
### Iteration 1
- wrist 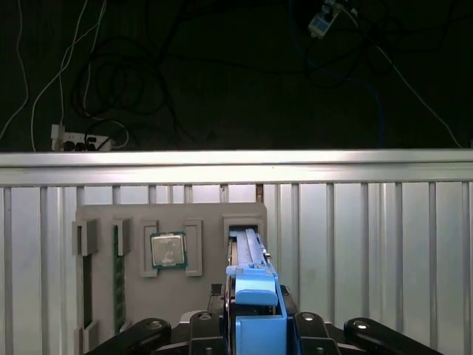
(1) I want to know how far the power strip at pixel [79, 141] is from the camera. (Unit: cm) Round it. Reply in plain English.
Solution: Seen from the camera, the power strip at pixel [79, 141] lies at a depth of 112 centimetres.

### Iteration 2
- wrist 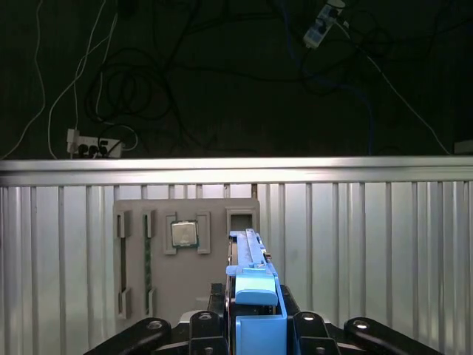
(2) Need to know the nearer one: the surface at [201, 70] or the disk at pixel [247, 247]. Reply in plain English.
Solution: Between the surface at [201, 70] and the disk at pixel [247, 247], the one more in the foreground is the disk at pixel [247, 247].
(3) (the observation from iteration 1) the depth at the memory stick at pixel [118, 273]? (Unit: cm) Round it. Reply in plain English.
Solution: In camera coordinates, the memory stick at pixel [118, 273] has a depth of 30 centimetres.

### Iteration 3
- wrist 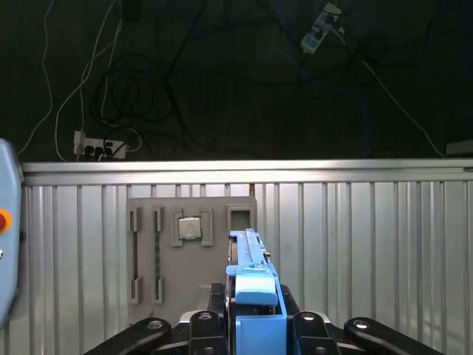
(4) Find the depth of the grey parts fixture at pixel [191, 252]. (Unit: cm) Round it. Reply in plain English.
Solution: The grey parts fixture at pixel [191, 252] appears at a camera distance of 46 centimetres.
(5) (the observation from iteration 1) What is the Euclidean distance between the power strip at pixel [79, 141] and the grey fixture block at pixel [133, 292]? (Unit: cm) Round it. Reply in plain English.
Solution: From the power strip at pixel [79, 141] to the grey fixture block at pixel [133, 292] it is 99 centimetres.

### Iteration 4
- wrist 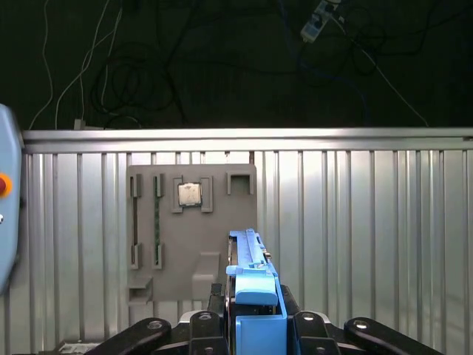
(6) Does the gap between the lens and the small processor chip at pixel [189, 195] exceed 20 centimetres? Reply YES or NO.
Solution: YES
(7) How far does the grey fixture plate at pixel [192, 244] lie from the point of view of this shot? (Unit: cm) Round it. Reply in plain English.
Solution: The distance from the camera to the grey fixture plate at pixel [192, 244] is 46 centimetres.
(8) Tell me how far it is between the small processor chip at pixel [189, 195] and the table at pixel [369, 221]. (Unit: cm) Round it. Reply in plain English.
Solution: Measured in 3D, the distance from the small processor chip at pixel [189, 195] to the table at pixel [369, 221] is 29 centimetres.
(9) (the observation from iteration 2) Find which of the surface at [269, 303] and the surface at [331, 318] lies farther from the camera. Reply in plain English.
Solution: Of the surface at [269, 303] and the surface at [331, 318], the more remote from the camera is the surface at [331, 318].
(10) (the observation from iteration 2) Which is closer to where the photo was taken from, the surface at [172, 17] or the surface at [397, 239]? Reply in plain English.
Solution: Of the surface at [172, 17] and the surface at [397, 239], the camera is closer to the surface at [397, 239].
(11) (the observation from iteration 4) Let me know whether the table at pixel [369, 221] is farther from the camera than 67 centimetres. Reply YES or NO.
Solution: NO
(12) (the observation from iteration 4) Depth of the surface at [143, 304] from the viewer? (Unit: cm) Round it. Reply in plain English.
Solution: Along the camera's viewing axis, the surface at [143, 304] is 43 centimetres out.
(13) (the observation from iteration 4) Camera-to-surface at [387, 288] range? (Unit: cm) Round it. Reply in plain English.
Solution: Measured from the camera, the surface at [387, 288] is 47 centimetres away.
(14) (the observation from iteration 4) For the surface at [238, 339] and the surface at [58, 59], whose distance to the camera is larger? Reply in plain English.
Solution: Seen from the camera, of the surface at [238, 339] and the surface at [58, 59] the further one is the surface at [58, 59].
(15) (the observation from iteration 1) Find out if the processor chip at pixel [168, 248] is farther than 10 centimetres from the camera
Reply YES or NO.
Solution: YES
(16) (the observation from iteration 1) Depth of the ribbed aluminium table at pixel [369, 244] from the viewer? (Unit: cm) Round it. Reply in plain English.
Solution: The distance between the camera and the ribbed aluminium table at pixel [369, 244] comes out to 33 centimetres.
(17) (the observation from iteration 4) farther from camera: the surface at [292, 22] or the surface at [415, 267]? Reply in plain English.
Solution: Looking at the surface at [292, 22] and the surface at [415, 267], the one further back is the surface at [292, 22].
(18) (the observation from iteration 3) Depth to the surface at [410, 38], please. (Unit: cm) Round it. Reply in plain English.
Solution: The surface at [410, 38] appears at a camera distance of 131 centimetres.
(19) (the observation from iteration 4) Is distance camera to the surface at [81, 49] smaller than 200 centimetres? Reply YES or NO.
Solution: YES
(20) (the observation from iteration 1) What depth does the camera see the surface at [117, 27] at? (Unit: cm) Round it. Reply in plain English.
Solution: The surface at [117, 27] is at a depth of 114 centimetres.
